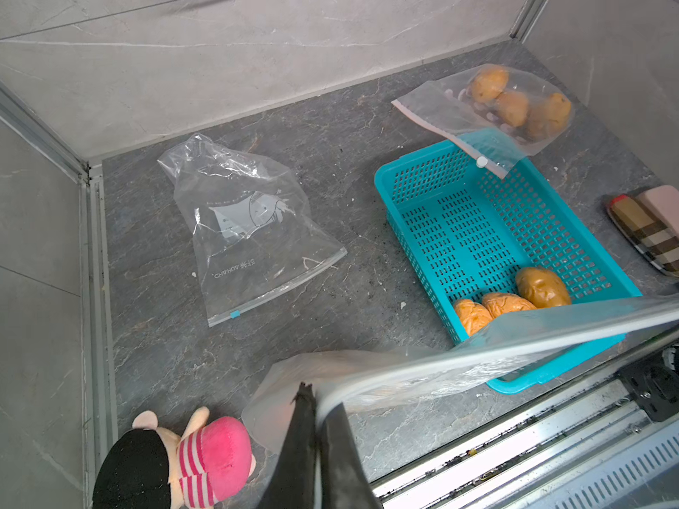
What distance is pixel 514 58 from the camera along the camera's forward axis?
0.773 metres

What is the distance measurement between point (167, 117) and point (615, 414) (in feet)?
3.153

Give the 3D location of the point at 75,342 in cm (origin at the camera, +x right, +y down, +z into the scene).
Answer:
(-46.9, 14.7, 47.8)

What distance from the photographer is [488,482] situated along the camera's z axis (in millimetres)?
422

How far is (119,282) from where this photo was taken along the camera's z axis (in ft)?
1.612

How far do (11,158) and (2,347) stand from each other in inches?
12.17

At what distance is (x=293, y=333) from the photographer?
0.478 meters

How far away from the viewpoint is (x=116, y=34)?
17.82 inches

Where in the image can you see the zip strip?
[531,339]

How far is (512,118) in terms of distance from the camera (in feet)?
2.013

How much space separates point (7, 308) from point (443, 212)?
2.383ft

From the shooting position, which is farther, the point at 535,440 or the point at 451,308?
the point at 535,440

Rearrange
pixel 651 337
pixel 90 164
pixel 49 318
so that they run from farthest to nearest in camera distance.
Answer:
pixel 90 164 > pixel 651 337 > pixel 49 318

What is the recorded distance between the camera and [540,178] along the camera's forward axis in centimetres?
49.1

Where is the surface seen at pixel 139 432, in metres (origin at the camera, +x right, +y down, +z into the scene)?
(-0.260, 0.216, 0.359)

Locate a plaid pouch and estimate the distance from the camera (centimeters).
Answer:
(649, 238), 54.5 centimeters

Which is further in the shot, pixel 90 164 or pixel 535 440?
pixel 90 164

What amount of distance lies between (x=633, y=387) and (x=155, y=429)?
0.698 metres

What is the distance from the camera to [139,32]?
466mm
